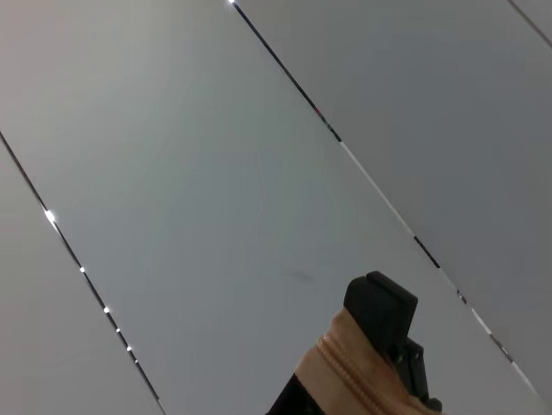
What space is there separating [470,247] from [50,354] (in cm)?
55.3

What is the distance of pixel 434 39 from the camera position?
0.907 metres

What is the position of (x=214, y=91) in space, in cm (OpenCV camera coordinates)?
(-8.9, -16.8, 92.0)

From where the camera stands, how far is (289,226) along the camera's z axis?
865 mm

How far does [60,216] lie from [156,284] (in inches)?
6.17

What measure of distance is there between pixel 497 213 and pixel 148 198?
0.468m

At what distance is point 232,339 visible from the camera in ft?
2.649

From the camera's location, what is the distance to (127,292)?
813 millimetres

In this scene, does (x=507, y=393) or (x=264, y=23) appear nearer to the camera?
(x=507, y=393)

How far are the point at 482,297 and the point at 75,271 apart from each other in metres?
0.531

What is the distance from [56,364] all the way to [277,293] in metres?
0.285

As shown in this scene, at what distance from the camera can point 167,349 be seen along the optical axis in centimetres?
79.5

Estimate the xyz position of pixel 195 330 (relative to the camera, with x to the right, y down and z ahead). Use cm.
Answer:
(-10.2, 15.5, 80.7)

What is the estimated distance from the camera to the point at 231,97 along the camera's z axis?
920 mm

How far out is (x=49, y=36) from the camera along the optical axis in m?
0.918

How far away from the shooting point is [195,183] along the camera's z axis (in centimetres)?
87.2

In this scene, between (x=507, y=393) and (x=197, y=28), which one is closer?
(x=507, y=393)

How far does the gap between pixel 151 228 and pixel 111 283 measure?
0.286 ft

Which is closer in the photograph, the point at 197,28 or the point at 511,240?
the point at 511,240

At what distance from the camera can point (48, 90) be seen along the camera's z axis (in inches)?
35.07

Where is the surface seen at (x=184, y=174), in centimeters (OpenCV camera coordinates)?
(-12.7, -4.5, 87.4)
